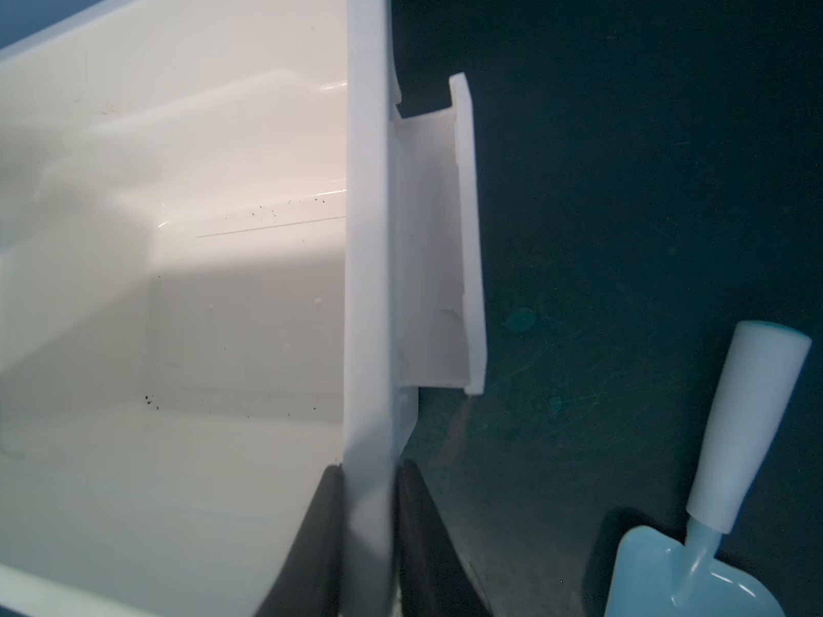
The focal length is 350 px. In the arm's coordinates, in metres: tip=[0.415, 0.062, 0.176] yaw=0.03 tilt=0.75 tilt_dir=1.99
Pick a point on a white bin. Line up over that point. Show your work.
White bin: at (150, 187)
Going straight down, the gripper lands at: (360, 479)
Error right in the picture ≈ -0.261 m
Error up in the picture ≈ 0.186 m
Picture right, in the arm's axes = (cos(yaw), sin(yaw)) = (cos(0.03), sin(0.03)) = (1.000, 0.030)
Picture up, in the arm's axes = (-sin(yaw), cos(yaw)) = (-0.030, 1.000)
Move = error right × picture right + error up × picture up = -0.261 × (1.000, 0.030) + 0.186 × (-0.030, 1.000) = (-0.267, 0.178) m
Goal = tip + move = (0.415, 0.062) + (-0.267, 0.178) = (0.148, 0.240) m
Length of the move = √((-0.267)² + 0.178²) = 0.321 m
Lined up before the move (within 0.02 m)? 0.321 ≥ 0.02, so no
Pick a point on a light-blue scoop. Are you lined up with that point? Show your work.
Light-blue scoop: at (671, 579)
Going straight down, the gripper lands at: (360, 479)
Error right in the picture ≈ 0.119 m
Error up in the picture ≈ -0.080 m
Picture right, in the arm's axes = (cos(yaw), sin(yaw)) = (cos(0.03), sin(0.03)) = (1.000, 0.030)
Picture up, in the arm's axes = (-sin(yaw), cos(yaw)) = (-0.030, 1.000)
Move = error right × picture right + error up × picture up = 0.119 × (1.000, 0.030) + (-0.080) × (-0.030, 1.000) = (0.121, -0.076) m
Goal = tip + move = (0.415, 0.062) + (0.121, -0.076) = (0.536, -0.014) m
Length of the move = √(0.121² + (-0.076)²) = 0.143 m
Lined up (within 0.02 m)? 0.143 ≥ 0.02, so no
